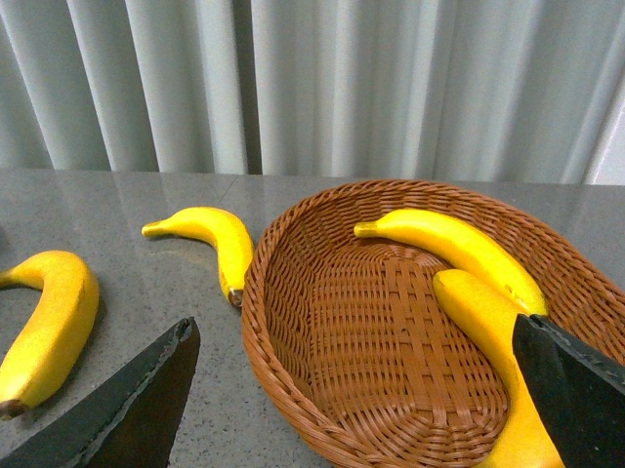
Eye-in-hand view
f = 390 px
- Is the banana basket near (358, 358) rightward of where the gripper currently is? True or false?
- True.
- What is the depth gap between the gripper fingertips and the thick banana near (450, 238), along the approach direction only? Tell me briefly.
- 24.4 cm from the fingertips.
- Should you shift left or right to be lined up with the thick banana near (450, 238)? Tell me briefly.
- The thick banana near (450, 238)? right.
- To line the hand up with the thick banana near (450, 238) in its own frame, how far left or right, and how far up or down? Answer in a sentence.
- Move 12.1 cm to the right and 11.5 cm down.
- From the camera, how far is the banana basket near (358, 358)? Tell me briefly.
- Depth: 28.4 cm.
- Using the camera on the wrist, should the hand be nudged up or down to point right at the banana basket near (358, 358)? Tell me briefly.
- Down in the wrist-cam view.
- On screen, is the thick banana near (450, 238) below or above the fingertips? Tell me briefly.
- In the photo, the thick banana near (450, 238) is above the fingertips.
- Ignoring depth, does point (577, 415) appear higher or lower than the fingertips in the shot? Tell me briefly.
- Point (577, 415) is lower in the shot.
